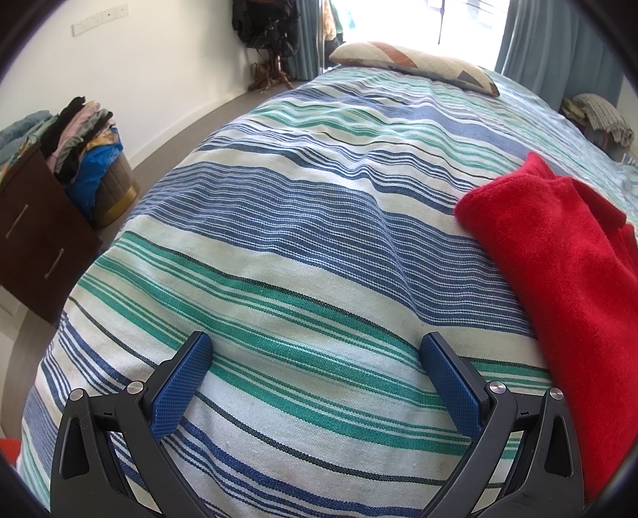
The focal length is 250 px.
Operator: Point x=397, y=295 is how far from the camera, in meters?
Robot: Around 0.099 meters
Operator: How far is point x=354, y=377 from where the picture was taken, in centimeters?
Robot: Around 8.2 centimeters
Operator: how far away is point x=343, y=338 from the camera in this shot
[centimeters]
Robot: Around 8.8 centimeters
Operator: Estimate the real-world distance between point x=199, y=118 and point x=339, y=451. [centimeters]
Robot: Around 178.8 centimeters
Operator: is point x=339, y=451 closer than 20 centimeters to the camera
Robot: Yes
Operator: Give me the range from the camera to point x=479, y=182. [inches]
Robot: Around 5.6 inches
